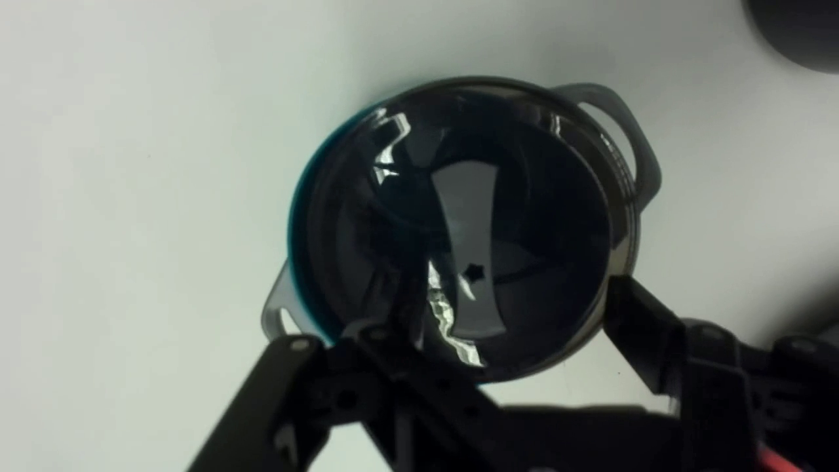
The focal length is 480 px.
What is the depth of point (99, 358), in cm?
28.6
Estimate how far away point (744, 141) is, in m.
0.232
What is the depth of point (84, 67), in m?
0.222
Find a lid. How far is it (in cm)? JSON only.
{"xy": [455, 228], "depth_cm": 15.3}
